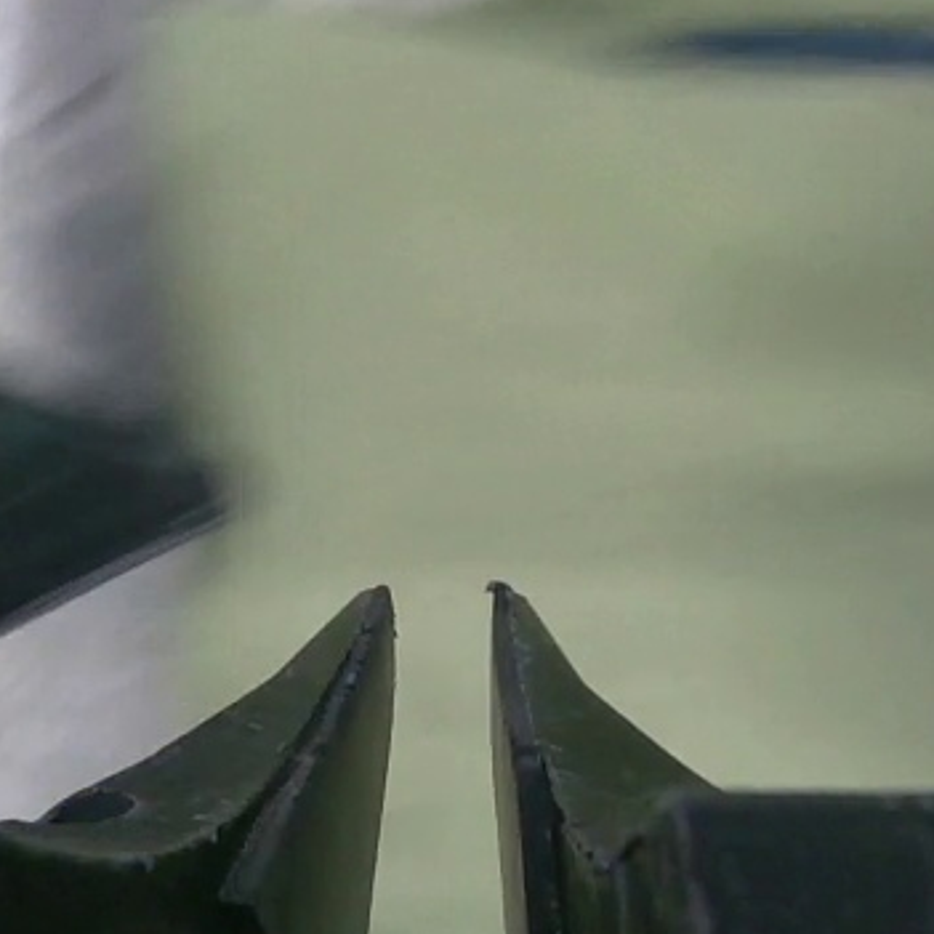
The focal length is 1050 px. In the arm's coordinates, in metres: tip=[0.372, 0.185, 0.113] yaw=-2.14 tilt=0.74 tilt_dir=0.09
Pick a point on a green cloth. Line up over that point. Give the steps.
Green cloth: at (794, 376)
Going straight down, the gripper lands at: (678, 448)
Offset right in the image ~ 0.023 m
Offset up in the image ~ 0.018 m
Image right, in the arm's axes = (cos(yaw), sin(yaw)) = (cos(-2.14), sin(-2.14)) = (-0.539, -0.842)
Image up, in the arm's axes = (-sin(yaw), cos(yaw)) = (0.842, -0.539)
Move = offset right * image right + offset up * image up = 0.023 * (-0.539, -0.842) + 0.018 * (0.842, -0.539) = (0.003, -0.029) m
Goal = tip + move = (0.372, 0.185) + (0.003, -0.029) = (0.375, 0.156) m
Length of the move = sqrt(0.003**2 + (-0.029)**2) = 0.029 m
Lined up before moving (within 0.02 m)? 0.029 >= 0.02, so no
